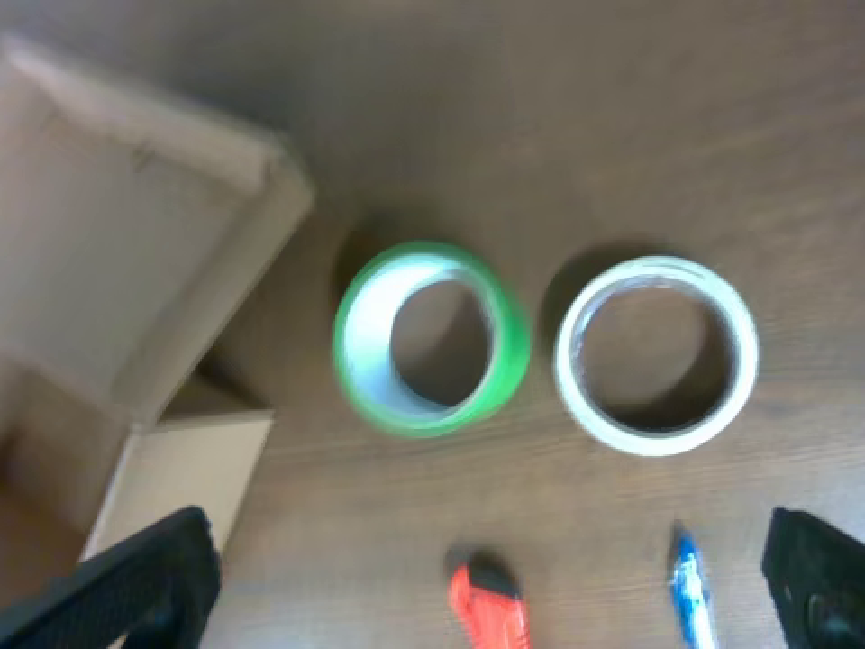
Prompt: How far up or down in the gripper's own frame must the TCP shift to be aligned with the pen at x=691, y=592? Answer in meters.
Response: 0.167 down

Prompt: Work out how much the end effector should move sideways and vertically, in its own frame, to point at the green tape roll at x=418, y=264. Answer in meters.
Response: 0.040 to the left / 0.025 down

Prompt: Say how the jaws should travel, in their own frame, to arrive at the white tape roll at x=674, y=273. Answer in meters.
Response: 0.084 to the right / 0.023 down / 0.192 forward

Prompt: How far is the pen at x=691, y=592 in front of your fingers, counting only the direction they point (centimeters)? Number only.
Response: 13.3

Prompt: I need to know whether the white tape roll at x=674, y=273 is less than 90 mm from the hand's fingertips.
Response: nope

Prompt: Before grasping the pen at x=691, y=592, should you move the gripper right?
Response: yep

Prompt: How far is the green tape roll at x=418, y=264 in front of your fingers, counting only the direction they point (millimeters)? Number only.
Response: 209

